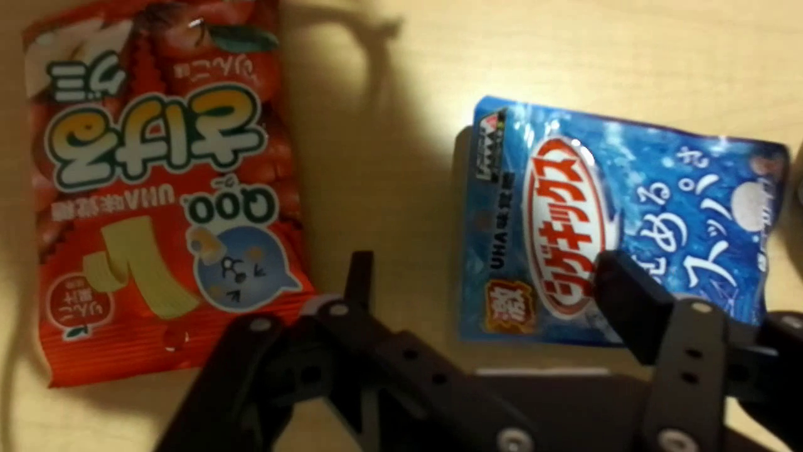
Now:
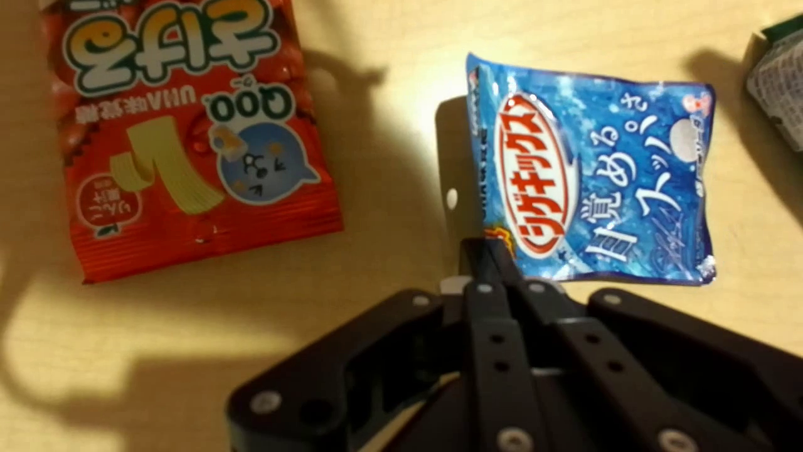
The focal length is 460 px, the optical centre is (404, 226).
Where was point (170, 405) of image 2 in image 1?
out of view
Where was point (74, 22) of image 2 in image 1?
[58, 113]
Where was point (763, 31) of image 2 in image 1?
out of view
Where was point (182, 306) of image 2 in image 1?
[151, 411]
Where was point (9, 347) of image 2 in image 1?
out of view
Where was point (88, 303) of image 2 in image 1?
[56, 402]
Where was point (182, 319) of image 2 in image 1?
[151, 425]
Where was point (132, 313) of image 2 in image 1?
[100, 416]
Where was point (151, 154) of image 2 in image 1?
[126, 254]
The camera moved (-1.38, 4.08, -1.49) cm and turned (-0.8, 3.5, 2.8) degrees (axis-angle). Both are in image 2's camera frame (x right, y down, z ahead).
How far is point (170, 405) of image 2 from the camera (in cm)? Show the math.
Match in image 1: out of view, so can't triangulate
Depth ≈ 18.2 cm
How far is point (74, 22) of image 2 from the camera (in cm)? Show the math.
Match in image 1: (58, 113)
Lens distortion: small
Corrected for the turn = (58, 113) rotated by (0.8, -3.5, -2.8) degrees = (5, 119)
Disparity in y = 119 − 22 = 97 px
Pixels from centre = 119 − 226 = -107 px
Depth = (focal length × move down − pixels from centre × move ahead) / disparity = (460 × 4.08 − (-107) × (-1.49)) / 97 = (1876.8 − 159.43) / 97 = 1717.37 / 97 = 17.7 cm
